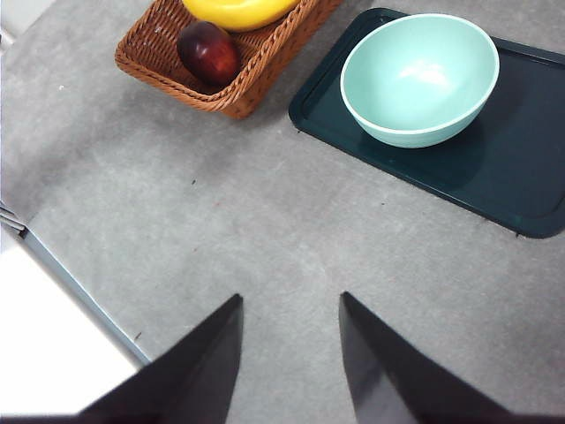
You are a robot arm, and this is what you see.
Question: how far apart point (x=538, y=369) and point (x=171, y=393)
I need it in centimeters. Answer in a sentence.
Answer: It's about 27.5cm.

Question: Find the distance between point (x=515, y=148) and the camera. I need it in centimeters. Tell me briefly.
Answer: Roughly 32.5cm.

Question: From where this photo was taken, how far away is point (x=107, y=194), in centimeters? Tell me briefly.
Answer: Maybe 44.8cm.

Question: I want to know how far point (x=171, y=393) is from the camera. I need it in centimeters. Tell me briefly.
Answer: About 7.2cm.

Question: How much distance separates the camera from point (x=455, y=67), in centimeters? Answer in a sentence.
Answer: It's about 34.8cm away.

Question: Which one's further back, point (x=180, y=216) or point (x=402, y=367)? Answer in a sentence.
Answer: Point (x=180, y=216) is deeper.

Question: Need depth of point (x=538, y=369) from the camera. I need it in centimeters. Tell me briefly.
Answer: Depth: 26.2cm.

